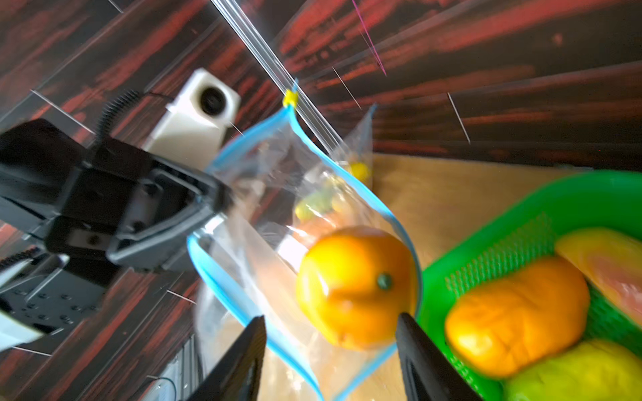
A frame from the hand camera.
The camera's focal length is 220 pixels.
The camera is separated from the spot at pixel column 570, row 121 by 29.1 centimetres.
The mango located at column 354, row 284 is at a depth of 11.3 centimetres.
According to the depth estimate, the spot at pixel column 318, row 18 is 41.9 centimetres from the camera.
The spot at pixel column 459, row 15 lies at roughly 27.1 centimetres from the camera.
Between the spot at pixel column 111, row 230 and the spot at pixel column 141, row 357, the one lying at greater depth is the spot at pixel column 141, row 357.
